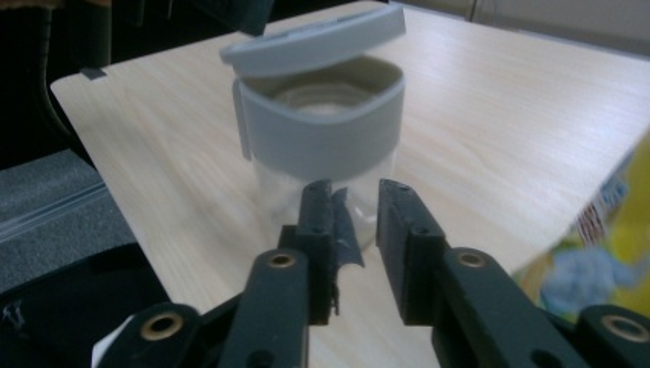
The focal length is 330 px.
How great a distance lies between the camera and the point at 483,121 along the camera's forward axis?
1.063 feet

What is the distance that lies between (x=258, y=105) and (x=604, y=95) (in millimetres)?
395

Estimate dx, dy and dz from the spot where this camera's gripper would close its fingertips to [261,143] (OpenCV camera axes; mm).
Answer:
(-40, -26, 50)

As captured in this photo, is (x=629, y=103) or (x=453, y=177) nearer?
(x=453, y=177)

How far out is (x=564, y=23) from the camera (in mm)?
1231

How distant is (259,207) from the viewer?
243 mm

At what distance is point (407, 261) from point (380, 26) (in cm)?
11.3

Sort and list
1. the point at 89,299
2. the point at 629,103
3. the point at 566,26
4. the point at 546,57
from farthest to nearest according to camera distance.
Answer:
the point at 566,26, the point at 546,57, the point at 629,103, the point at 89,299

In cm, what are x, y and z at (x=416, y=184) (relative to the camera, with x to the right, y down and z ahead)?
(7.1, 0.1, 25.7)

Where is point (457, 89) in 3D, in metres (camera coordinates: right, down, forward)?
(0.151, -0.107, 0.376)

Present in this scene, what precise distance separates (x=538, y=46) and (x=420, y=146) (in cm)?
32.5

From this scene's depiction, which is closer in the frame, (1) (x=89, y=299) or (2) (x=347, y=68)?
(2) (x=347, y=68)

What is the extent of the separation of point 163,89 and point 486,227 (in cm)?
37.7

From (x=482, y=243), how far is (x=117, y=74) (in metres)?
0.476

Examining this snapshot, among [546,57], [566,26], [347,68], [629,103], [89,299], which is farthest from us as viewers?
[566,26]

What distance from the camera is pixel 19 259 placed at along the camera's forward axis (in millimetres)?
945

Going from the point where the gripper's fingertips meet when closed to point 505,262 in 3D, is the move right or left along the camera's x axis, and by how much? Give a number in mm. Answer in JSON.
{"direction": "right", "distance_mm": 100}

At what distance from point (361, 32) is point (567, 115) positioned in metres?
0.293

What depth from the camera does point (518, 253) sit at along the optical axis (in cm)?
20.6

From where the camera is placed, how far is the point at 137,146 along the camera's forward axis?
1.020 feet

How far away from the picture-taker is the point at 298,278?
0.209 ft

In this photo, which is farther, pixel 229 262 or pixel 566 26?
pixel 566 26

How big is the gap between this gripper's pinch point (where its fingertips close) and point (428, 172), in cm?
17.2

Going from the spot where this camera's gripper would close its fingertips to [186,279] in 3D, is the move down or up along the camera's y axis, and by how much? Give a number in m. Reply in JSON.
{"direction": "down", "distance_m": 0.051}

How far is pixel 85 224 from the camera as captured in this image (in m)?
1.035

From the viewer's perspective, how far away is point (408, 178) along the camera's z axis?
26.2cm

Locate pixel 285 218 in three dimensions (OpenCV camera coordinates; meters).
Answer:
(-0.023, 0.021, 0.199)
